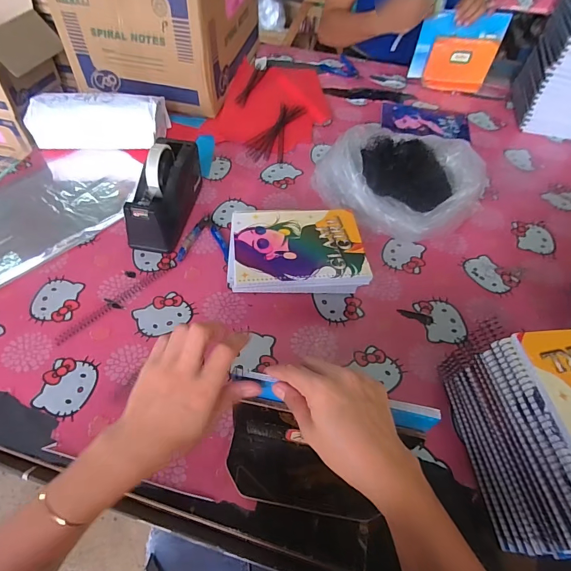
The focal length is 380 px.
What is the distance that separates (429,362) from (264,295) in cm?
26.7

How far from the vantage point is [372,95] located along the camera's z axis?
106.4 cm

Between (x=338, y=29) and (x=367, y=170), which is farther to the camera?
(x=338, y=29)

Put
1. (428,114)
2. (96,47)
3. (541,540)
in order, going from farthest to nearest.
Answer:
(428,114), (96,47), (541,540)

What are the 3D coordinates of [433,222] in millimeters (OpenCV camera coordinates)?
(242, -102, 644)

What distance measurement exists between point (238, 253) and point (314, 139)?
1.525 ft

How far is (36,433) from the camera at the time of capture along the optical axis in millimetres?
444

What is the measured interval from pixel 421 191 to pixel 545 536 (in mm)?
523

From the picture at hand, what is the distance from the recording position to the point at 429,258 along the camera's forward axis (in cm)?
68.7

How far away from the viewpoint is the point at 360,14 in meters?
1.129

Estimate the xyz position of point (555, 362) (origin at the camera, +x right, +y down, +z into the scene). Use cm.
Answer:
(27.0, 7.9, 38.9)

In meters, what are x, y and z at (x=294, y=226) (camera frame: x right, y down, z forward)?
(0.012, -0.093, 0.612)

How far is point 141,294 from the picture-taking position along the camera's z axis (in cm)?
59.4

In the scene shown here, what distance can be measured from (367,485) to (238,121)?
0.851 m

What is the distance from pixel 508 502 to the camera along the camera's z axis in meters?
0.407

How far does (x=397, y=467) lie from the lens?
284 mm

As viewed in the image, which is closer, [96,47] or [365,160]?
[365,160]

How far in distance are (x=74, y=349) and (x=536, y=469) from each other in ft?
1.895

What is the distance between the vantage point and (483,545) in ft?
1.373

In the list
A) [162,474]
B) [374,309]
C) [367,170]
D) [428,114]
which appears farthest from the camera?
[428,114]

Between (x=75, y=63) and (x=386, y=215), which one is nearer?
(x=386, y=215)

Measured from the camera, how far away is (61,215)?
0.712 metres

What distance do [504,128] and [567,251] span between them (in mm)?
424
